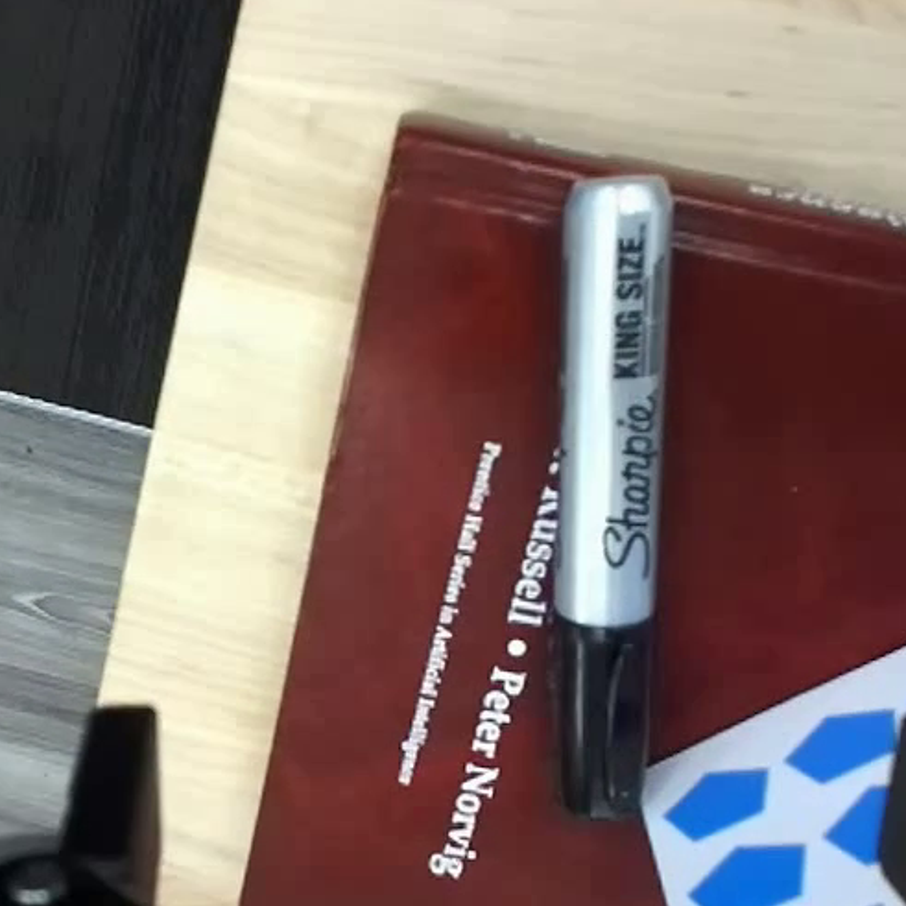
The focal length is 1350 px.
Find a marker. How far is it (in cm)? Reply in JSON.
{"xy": [622, 205], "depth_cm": 25.6}
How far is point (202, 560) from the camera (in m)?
0.353
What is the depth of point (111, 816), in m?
0.129
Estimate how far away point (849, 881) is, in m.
0.248
